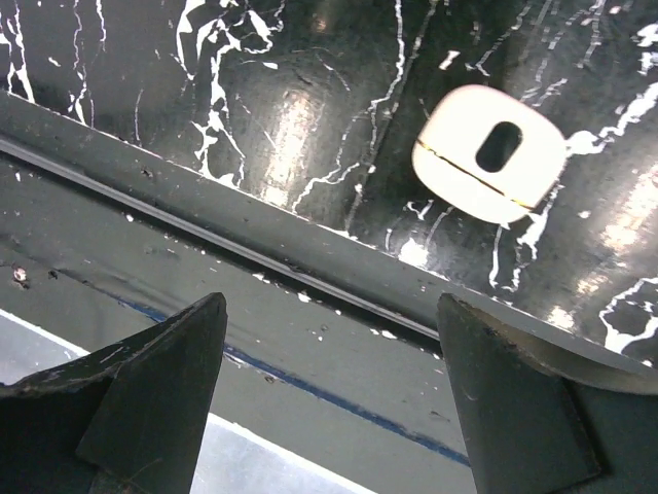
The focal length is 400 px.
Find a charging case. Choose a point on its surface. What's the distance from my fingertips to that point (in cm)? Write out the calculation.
Where the fingertips would meet: pixel (328, 303), depth ≈ 14.9 cm
Charging case: pixel (489, 154), depth ≈ 15.0 cm
Ahead = object depth - fingertip depth = 15.0 - 14.9 = 0.1 cm
Right of the fingertips ≈ 6.0 cm
Down from the fingertips ≈ -5.5 cm
Straight-line distance = √(ahead² + right² + down²) = √(0.1² + 6.0² + (-5.5)²) = 8.1 cm
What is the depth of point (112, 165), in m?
0.233
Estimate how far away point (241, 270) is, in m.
0.229
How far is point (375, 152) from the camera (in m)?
0.184
